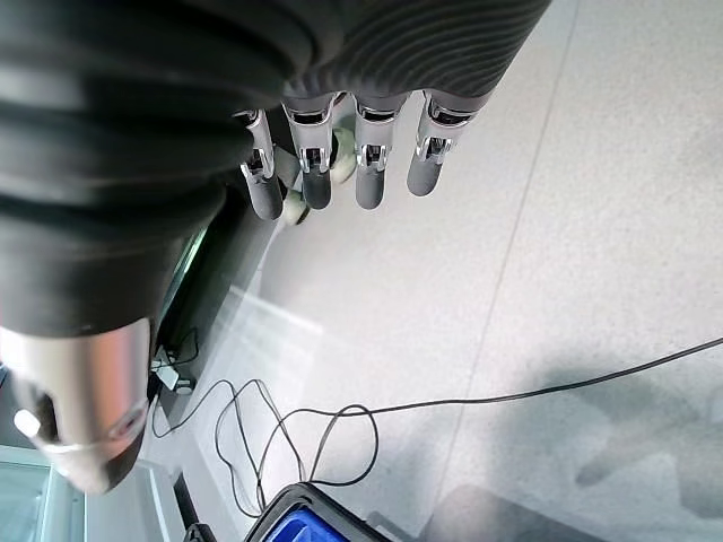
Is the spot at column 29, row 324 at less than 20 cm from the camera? Yes
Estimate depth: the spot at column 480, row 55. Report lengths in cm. 6.8
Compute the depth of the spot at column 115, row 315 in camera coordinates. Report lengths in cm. 5.5
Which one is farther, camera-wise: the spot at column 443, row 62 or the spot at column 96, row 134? spot at column 443, row 62
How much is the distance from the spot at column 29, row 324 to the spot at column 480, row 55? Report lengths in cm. 9.8
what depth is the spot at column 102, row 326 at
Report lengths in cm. 5.5
